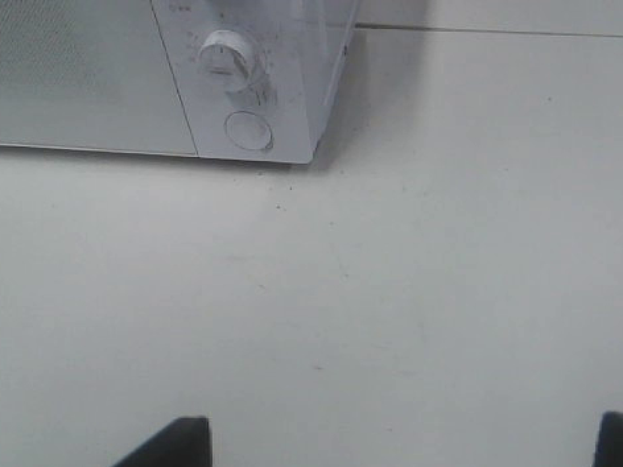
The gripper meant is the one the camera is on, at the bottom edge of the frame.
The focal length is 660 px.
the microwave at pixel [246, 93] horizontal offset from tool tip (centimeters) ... left 10.5
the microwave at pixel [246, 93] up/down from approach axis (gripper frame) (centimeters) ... up 3.5
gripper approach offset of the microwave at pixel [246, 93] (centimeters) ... 40.0
